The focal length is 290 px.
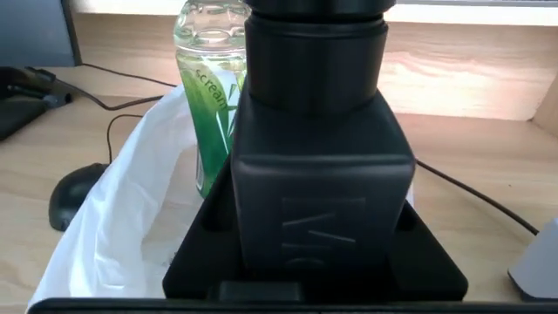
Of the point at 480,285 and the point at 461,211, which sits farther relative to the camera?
the point at 461,211

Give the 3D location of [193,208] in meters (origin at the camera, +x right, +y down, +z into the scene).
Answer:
(-0.083, 0.050, 0.284)

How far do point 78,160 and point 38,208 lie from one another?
3.73 inches

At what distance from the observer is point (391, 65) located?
46.1 centimetres

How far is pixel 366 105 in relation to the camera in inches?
2.75

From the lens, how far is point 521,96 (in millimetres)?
463

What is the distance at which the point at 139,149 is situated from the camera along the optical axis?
228 millimetres

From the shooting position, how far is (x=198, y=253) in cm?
7.4

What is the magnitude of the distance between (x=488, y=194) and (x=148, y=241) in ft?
1.184

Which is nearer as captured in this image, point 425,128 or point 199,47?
point 199,47

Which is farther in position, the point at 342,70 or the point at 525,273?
the point at 525,273

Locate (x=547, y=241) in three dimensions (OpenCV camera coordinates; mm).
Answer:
(192, 59, 200)

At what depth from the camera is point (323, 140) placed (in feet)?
0.194

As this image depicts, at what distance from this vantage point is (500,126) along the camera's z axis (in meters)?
0.468

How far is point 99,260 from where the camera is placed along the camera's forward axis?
17.4 cm

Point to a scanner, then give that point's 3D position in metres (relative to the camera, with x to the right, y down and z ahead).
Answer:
[318,174], at (0.008, 0.003, 0.055)

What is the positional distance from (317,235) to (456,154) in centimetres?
40.5

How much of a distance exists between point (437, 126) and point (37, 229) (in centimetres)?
54.1
